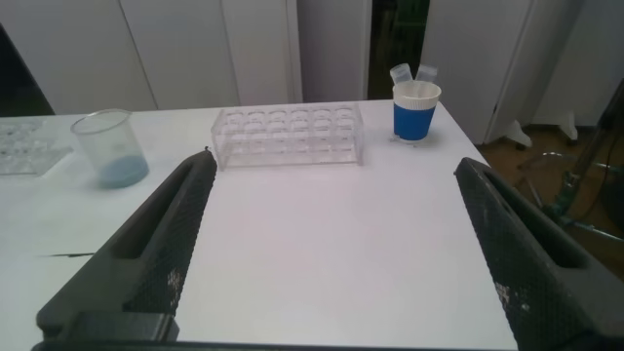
- How much is the width of the cup located at column 102, row 131? Use centimetres.
- 7.0 centimeters
- Work out how far the cup located at column 102, row 131 is from the camera's viewpoint. Use centimetres.
- 44.9 centimeters
- How long is the cup located at column 102, row 131, measured along its longest visible side? Use centimetres.
- 12.3 centimeters
